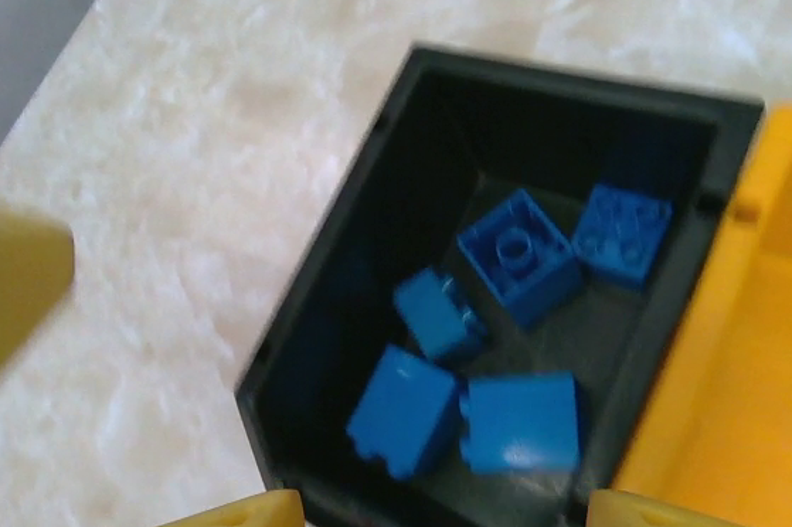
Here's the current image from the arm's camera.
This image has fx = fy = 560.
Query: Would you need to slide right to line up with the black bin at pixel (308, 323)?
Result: no
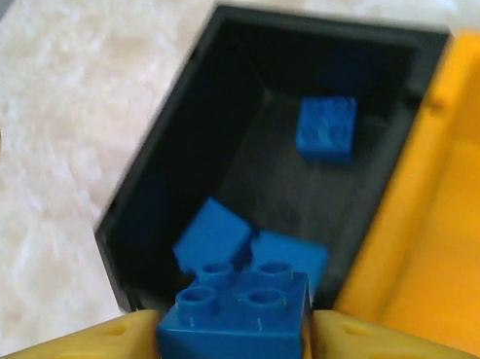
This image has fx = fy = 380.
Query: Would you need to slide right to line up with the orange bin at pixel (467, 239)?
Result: yes
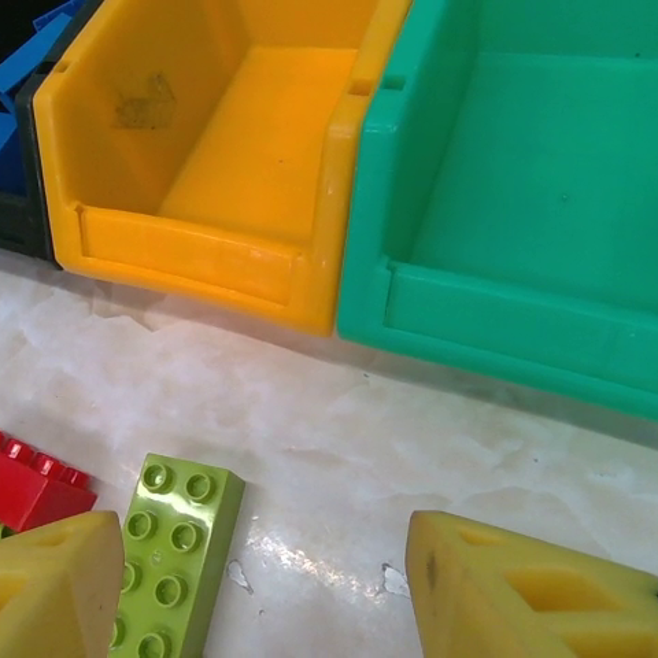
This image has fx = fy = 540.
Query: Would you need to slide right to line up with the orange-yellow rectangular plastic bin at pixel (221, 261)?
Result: no
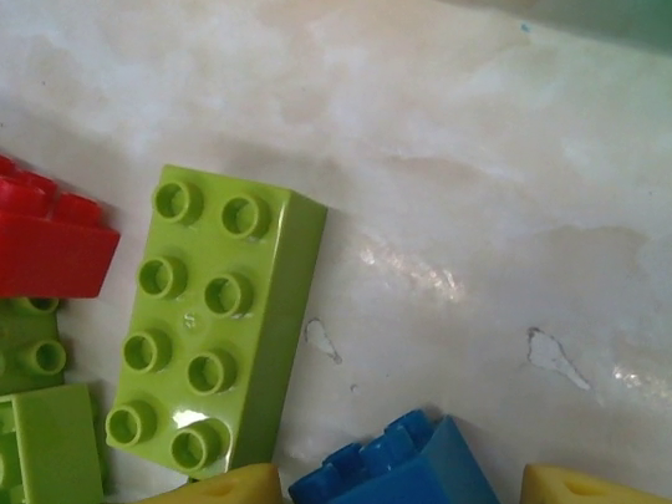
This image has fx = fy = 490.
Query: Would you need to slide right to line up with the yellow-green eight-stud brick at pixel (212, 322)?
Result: no
